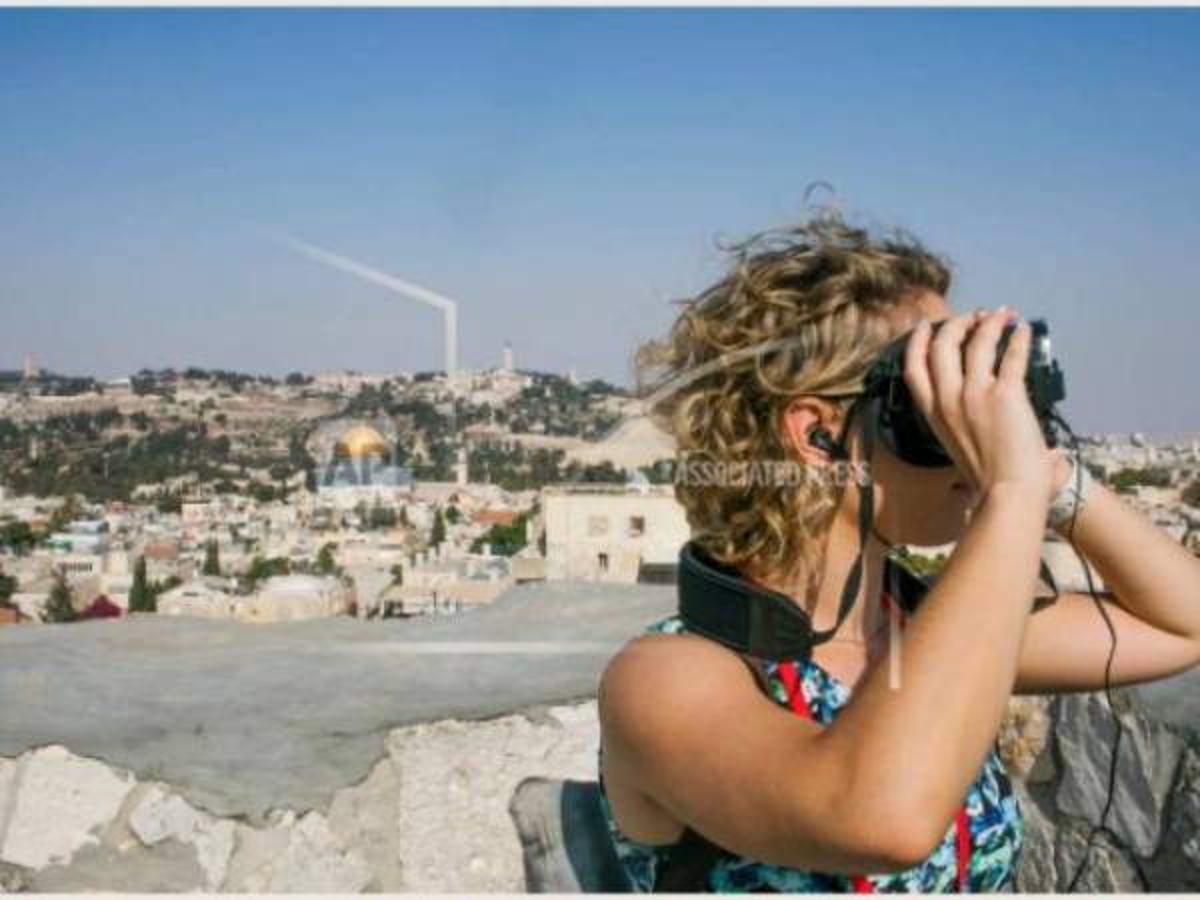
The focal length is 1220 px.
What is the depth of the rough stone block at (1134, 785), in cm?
169.6
